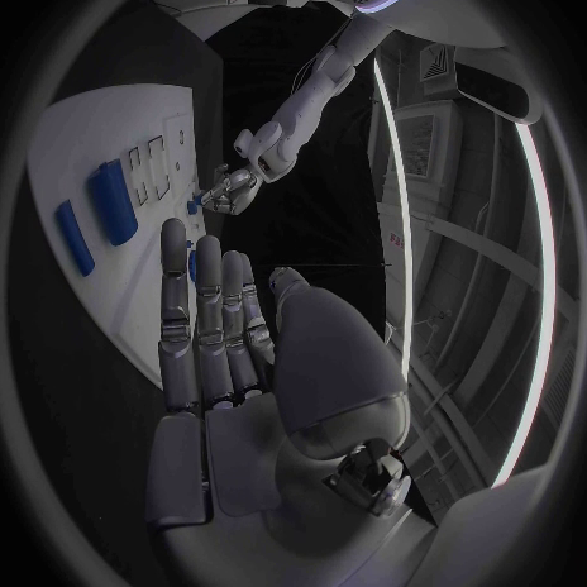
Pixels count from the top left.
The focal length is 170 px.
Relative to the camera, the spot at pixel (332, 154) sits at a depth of 0.86 m.
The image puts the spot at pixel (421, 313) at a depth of 2.27 m.
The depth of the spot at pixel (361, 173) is 0.93 m.
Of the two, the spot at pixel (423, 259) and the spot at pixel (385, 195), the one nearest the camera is the spot at pixel (423, 259).
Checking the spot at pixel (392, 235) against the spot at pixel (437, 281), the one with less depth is the spot at pixel (437, 281).
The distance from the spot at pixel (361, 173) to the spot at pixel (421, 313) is 2.26 m.
